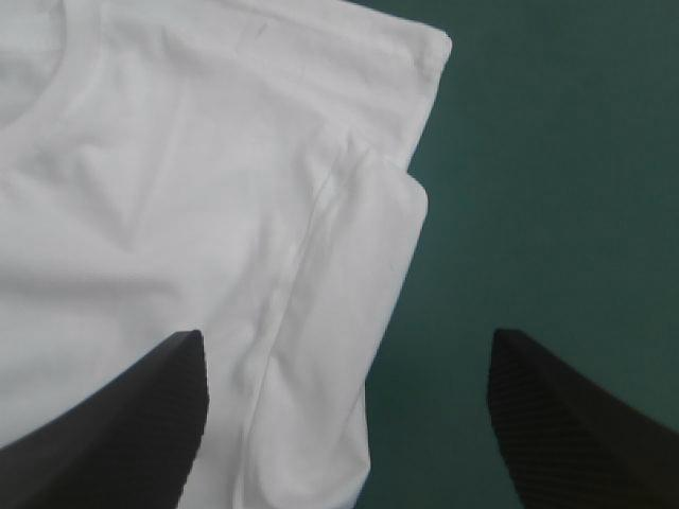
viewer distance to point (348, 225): 0.291 metres
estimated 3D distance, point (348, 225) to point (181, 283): 0.096 metres
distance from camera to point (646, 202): 0.300 metres
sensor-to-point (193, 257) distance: 0.288 metres
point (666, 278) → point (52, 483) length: 0.313 metres
